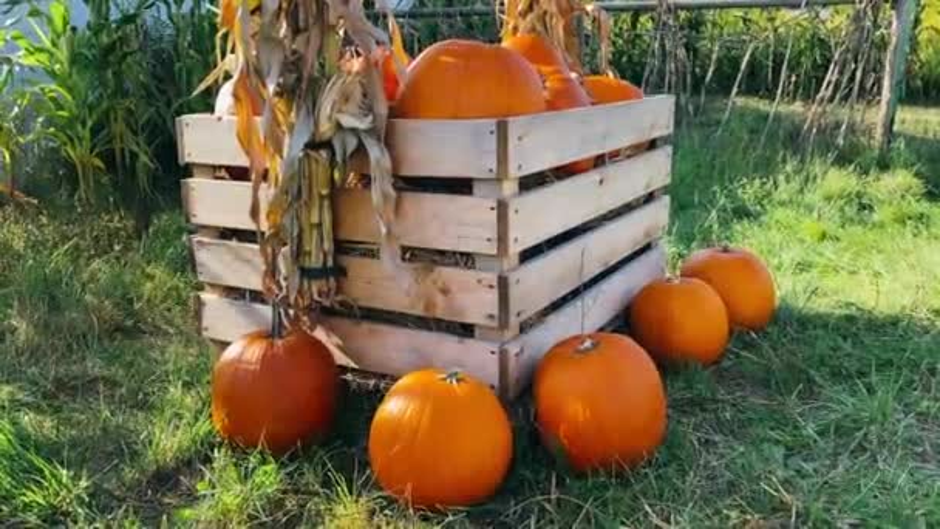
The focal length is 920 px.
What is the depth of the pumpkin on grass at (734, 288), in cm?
304.1
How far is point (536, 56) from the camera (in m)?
2.787
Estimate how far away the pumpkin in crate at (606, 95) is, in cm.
292.4
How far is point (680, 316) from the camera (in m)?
2.777
